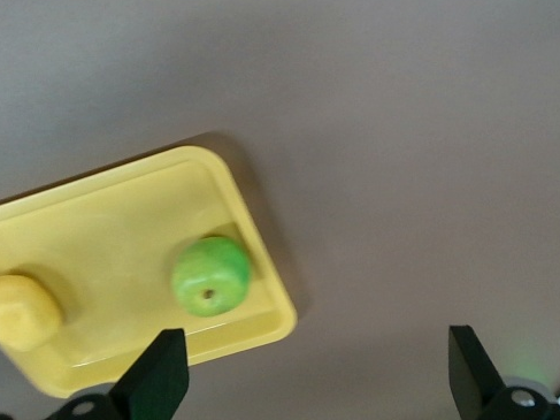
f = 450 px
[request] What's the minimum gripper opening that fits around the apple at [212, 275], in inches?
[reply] Something like 3.2 inches.
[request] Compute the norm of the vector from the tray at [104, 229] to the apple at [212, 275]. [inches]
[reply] roughly 5.7 inches
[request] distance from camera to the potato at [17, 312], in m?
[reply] I'd estimate 0.479 metres.
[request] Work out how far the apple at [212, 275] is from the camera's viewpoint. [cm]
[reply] Maybe 44.4 centimetres.
